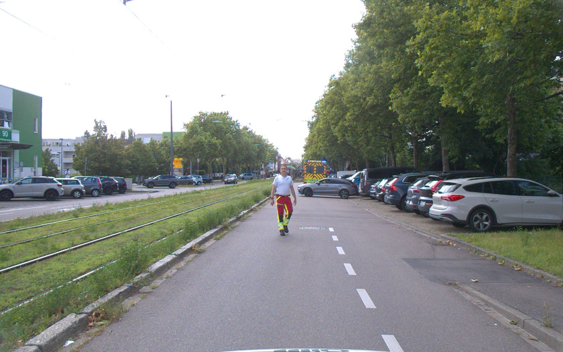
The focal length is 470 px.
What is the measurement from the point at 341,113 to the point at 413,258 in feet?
94.8

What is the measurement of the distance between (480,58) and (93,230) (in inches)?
470

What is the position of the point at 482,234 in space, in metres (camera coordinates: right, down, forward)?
(4.79, 1.42, 11.53)

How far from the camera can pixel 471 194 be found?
1328 cm

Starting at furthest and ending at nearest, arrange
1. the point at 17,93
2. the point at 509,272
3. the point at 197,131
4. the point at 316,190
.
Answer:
the point at 197,131
the point at 17,93
the point at 316,190
the point at 509,272

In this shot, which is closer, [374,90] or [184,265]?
[184,265]

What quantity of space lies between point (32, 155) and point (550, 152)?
5078cm

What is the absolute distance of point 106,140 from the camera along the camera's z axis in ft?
189

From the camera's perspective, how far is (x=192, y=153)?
73.6 m

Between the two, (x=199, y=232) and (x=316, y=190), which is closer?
(x=199, y=232)

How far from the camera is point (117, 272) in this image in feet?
21.1

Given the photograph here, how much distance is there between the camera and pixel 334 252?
9681 mm

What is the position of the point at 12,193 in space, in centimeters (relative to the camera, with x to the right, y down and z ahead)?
(-1763, 126, 3048)

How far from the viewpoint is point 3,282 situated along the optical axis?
6933 mm

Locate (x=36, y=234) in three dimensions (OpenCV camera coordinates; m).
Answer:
(-6.41, 1.51, 12.17)

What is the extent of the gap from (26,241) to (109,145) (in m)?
53.3

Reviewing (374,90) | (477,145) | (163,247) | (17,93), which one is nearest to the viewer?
(163,247)

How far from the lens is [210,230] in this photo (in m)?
11.9

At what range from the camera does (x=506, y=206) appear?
1316 centimetres

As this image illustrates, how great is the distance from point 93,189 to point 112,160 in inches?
834

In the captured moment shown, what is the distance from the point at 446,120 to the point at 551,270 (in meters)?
24.9

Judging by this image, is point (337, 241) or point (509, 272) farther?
point (337, 241)

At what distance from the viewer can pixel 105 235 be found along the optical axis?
1197 cm
